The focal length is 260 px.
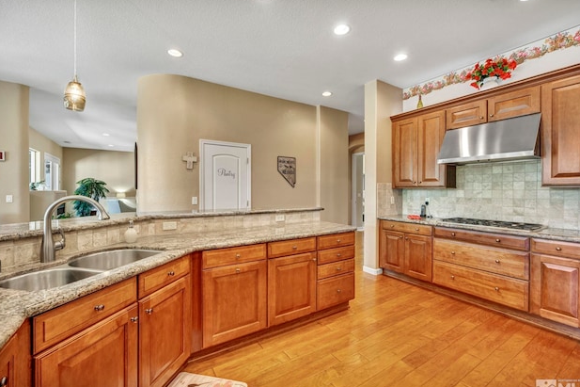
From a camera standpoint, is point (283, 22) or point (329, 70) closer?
point (283, 22)

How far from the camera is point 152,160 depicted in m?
3.81

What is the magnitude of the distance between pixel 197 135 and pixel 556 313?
459 centimetres

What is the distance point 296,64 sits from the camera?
11.3 ft

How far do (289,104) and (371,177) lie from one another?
6.99 feet

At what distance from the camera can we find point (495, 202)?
3.20 metres

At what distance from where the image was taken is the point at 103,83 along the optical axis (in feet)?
13.2

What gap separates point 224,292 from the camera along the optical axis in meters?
2.01

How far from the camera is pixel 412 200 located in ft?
13.5

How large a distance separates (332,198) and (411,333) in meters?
3.26

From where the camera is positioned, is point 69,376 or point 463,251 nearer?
point 69,376

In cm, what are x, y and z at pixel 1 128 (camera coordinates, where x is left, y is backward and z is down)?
(434, -396, -97)

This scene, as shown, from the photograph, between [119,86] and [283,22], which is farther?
[119,86]

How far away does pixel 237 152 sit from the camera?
436 centimetres

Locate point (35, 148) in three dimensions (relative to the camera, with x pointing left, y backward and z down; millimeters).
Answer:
(6630, -6848, -1173)

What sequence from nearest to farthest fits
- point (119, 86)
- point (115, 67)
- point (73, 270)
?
point (73, 270) < point (115, 67) < point (119, 86)

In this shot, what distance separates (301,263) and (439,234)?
1874 millimetres

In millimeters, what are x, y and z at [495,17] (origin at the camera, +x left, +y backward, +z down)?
(-1946, -2449, -1660)

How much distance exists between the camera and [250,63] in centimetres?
342

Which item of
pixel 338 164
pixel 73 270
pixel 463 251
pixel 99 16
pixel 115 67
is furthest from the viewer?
pixel 338 164

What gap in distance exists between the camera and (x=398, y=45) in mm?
2938

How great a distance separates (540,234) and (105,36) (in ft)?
15.5

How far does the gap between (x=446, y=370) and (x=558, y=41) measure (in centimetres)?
343
